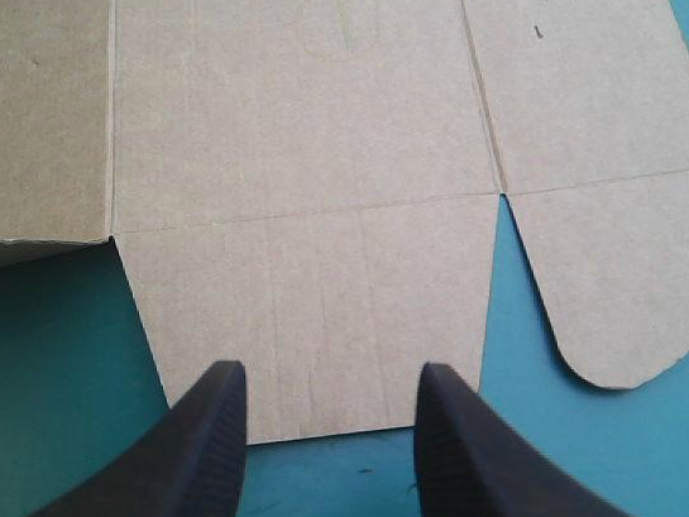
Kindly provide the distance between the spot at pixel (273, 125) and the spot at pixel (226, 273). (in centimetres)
8.1
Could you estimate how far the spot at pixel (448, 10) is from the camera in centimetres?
32.8
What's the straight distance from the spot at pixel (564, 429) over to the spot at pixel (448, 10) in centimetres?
21.4
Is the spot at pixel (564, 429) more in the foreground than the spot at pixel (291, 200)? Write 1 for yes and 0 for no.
1
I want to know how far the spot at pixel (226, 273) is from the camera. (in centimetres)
28.3
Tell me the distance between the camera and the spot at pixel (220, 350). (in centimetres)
26.9
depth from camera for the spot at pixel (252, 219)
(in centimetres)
29.2
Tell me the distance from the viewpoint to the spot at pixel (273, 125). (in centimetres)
31.0
